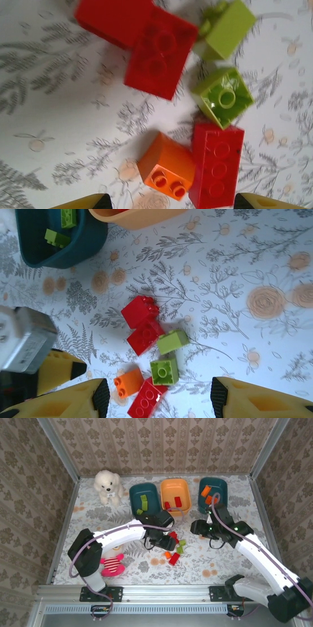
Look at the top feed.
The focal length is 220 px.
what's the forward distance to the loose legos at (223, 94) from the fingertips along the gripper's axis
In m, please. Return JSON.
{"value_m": 0.078}
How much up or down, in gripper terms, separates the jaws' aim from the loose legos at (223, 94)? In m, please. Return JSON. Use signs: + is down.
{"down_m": -0.022}
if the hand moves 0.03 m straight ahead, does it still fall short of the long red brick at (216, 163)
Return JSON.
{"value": true}
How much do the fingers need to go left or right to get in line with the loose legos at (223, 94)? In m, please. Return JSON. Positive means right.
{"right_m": 0.036}
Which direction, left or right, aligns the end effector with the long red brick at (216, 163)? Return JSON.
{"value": "right"}
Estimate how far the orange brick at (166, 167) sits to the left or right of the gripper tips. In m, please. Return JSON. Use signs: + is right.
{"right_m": -0.004}
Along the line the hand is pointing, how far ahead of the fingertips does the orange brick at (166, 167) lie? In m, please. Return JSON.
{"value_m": 0.047}
